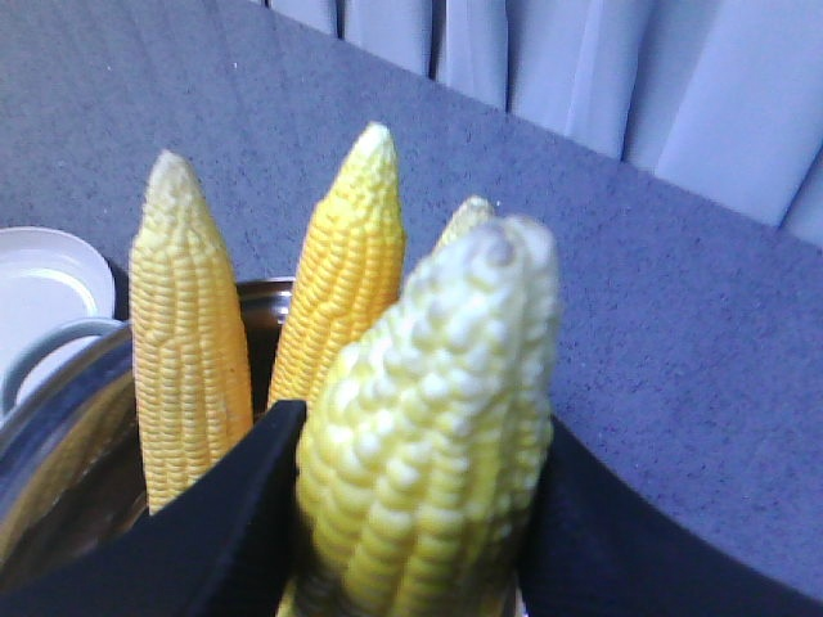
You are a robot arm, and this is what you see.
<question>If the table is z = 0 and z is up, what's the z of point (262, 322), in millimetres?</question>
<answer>Around 128 mm.</answer>
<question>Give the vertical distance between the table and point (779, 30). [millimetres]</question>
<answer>Around 157 mm.</answer>
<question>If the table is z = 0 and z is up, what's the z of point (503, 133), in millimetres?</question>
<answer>Around 0 mm.</answer>
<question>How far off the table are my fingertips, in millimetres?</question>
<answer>Around 265 mm.</answer>
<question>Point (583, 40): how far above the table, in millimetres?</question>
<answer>Around 102 mm.</answer>
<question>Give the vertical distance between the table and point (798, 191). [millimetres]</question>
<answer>Around 44 mm.</answer>
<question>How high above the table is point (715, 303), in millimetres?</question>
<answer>Around 0 mm.</answer>
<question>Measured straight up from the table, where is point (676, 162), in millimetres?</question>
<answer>Around 31 mm.</answer>
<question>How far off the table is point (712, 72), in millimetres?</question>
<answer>Around 114 mm.</answer>
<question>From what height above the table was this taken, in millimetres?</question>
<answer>Around 377 mm.</answer>
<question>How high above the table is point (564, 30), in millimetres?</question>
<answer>Around 101 mm.</answer>
